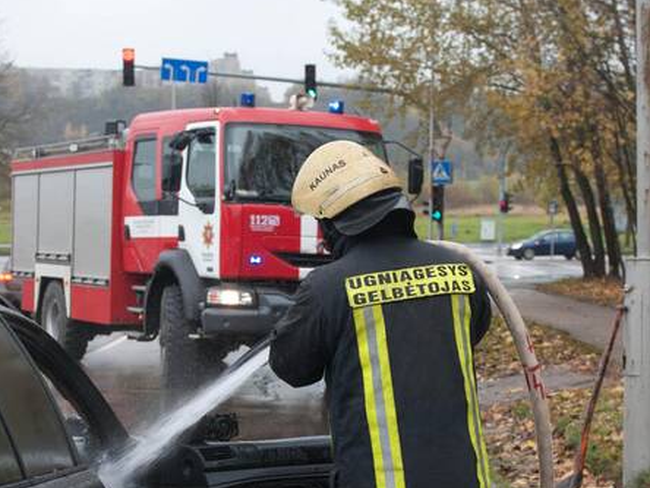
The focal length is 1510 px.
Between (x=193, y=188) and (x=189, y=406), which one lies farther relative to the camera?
(x=193, y=188)

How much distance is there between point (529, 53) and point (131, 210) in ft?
51.3

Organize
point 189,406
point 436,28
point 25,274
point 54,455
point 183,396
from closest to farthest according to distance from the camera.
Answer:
point 54,455 < point 189,406 < point 183,396 < point 25,274 < point 436,28

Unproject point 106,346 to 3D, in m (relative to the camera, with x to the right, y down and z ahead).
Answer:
(-3.38, 1.58, 23.17)

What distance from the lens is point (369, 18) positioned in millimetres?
33836

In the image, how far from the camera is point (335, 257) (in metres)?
4.79

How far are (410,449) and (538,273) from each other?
4603 cm

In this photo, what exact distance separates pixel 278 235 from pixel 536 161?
74.5ft

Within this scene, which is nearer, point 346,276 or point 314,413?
point 346,276

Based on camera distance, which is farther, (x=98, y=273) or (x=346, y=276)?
(x=98, y=273)

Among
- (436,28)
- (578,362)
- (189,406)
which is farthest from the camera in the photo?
(436,28)

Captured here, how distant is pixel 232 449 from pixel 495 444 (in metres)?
7.33

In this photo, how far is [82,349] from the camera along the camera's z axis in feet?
61.7

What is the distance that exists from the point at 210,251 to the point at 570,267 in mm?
42152

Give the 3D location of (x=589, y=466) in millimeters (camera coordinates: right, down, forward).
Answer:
(1827, 1546, 10597)

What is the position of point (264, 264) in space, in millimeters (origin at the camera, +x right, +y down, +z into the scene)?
(-606, 205, 15083)

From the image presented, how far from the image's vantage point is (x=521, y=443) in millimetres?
12285

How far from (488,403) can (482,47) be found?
19.6 metres

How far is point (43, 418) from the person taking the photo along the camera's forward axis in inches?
178

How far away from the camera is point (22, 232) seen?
20.8 meters

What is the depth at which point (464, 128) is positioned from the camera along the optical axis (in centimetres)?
3825

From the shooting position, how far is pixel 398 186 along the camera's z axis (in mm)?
4735

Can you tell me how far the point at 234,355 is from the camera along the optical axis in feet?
62.9
